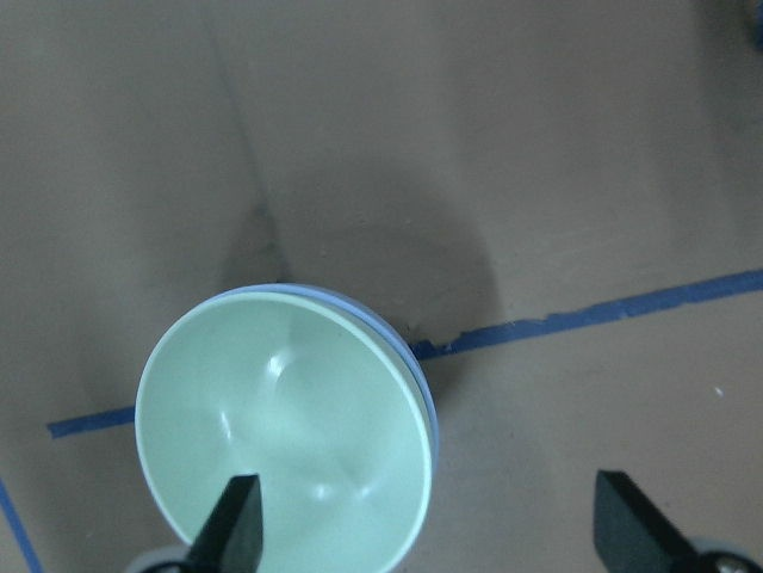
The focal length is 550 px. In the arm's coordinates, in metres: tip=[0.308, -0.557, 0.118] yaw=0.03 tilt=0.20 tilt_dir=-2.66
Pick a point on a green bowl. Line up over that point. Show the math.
Green bowl: at (280, 429)
Going straight down, the gripper lands at: (451, 360)
Gap right in the picture ≈ -0.089 m
Gap up in the picture ≈ -0.038 m
Picture right, in the arm's axes = (cos(yaw), sin(yaw)) = (cos(0.03), sin(0.03)) = (1.000, 0.030)
Picture up, in the arm's axes = (-sin(yaw), cos(yaw)) = (-0.030, 1.000)
Move = gap right · picture right + gap up · picture up = -0.089 · (1.000, 0.030) + (-0.038) · (-0.030, 1.000) = (-0.088, -0.041) m
Goal = tip + move = (0.308, -0.557) + (-0.088, -0.041) = (0.220, -0.598) m
Length of the move = √((-0.088)² + (-0.041)²) = 0.097 m
Lined up to begin with (within 0.02 m)? 0.097 ≥ 0.02, so no
